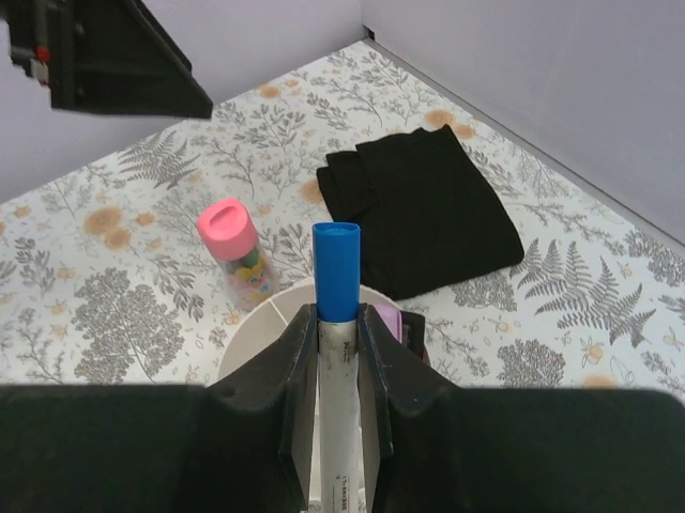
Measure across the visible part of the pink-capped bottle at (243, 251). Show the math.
Real size ≈ 3.8 cm
Opposite edges: (218, 263), (260, 243)
Apparent size = √((260 - 218)² + (263 - 243)²) = 47 px
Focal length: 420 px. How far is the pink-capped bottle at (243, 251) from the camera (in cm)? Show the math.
Distance = focal length × real size / apparent size = 420 × 3.8 / 47 = 34.0 cm
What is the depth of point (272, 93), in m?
0.631
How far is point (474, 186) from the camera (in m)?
0.469
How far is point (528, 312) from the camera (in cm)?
39.8
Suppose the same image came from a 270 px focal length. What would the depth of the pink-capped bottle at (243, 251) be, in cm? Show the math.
Distance = focal length × real size / apparent size = 270 × 3.8 / 47 = 21.8 cm
